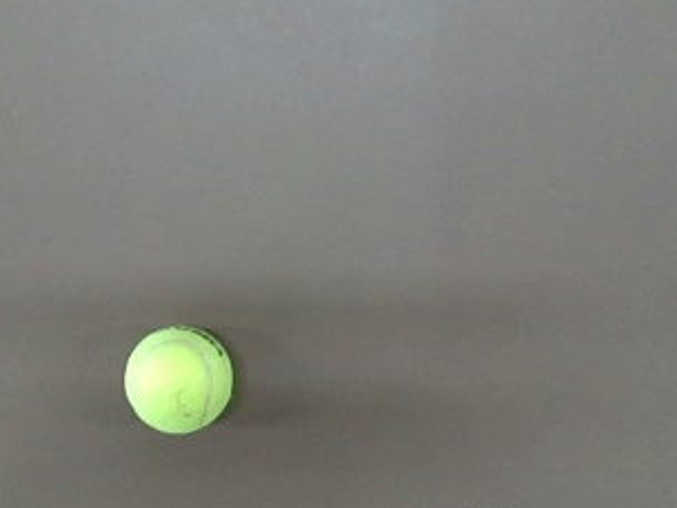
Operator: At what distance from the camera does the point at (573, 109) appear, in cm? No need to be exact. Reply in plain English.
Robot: From where the picture was taken, the point at (573, 109) is about 54 centimetres away.
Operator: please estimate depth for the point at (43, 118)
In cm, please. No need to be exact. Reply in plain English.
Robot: The estimated depth of the point at (43, 118) from the camera is 53 centimetres.
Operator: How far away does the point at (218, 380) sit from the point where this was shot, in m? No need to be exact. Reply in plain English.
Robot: The point at (218, 380) appears at a camera distance of 0.52 metres.
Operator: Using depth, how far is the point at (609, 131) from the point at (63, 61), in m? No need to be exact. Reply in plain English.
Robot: Measured point to point, the point at (609, 131) and the point at (63, 61) are 0.35 metres apart.
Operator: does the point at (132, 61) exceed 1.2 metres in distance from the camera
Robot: No.
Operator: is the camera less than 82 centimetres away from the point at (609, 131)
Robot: Yes.
